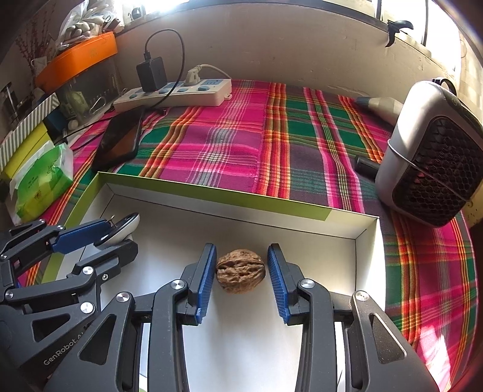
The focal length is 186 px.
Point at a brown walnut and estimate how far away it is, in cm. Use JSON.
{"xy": [240, 270], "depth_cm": 9.9}
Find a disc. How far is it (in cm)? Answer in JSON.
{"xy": [127, 226], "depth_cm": 12.0}
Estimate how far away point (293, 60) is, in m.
0.301
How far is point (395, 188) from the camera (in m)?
0.119
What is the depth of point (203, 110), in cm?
25.6
